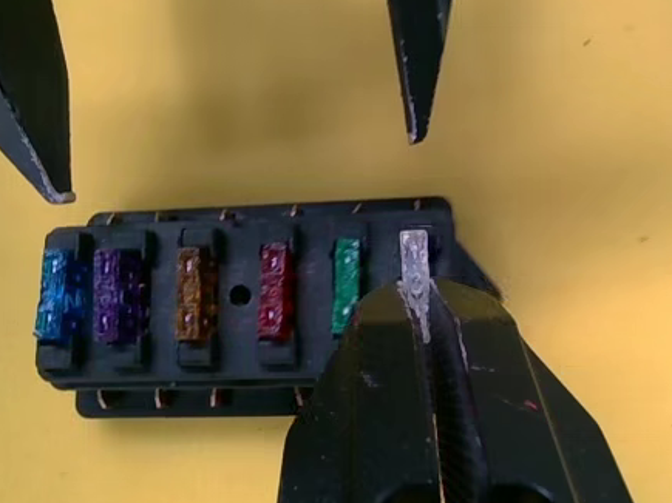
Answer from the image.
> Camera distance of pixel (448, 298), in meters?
0.088 m
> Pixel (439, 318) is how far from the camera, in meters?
0.086 m
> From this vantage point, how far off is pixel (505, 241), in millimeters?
152 mm
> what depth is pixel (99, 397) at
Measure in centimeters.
15.0 cm
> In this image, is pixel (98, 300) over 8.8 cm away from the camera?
yes
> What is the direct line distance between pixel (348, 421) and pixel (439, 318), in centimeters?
2.6 cm
